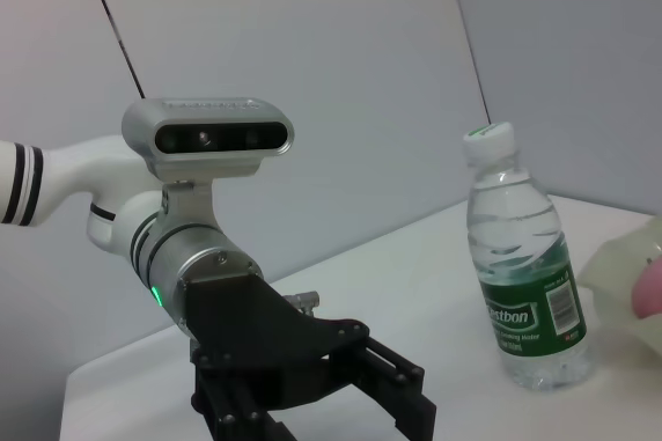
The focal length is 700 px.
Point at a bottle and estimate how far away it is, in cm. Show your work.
Location: (523, 269)
Endpoints: (485, 128), (557, 386)
Size in pixels = √((557 - 485)² + (386 - 128)²) = 268 px
Actual size ≈ 17.9 cm
Distance = focal length × actual size / size in pixels = 700 × 17.9 / 268 = 46.8 cm
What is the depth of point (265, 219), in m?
0.863
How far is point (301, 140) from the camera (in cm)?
85.1
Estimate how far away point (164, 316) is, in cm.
84.8
